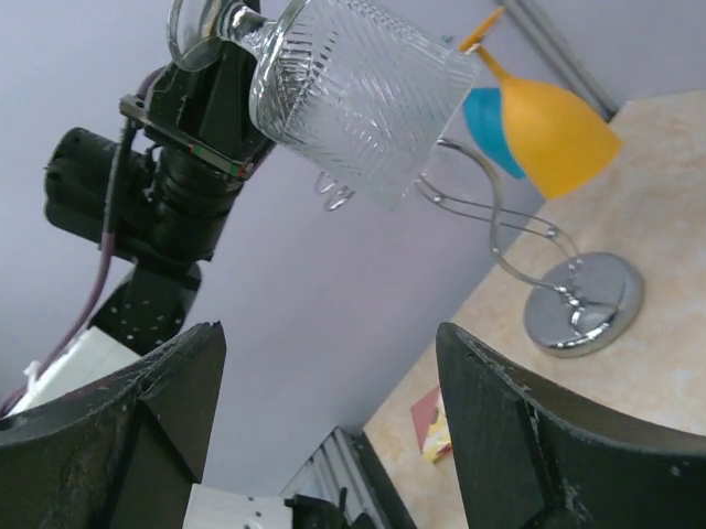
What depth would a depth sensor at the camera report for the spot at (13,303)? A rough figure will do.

67 cm

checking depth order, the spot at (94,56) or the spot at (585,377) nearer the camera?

The spot at (585,377)

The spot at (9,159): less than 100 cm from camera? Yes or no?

Yes

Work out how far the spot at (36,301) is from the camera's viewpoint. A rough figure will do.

68 cm

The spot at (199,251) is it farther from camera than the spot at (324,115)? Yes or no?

Yes

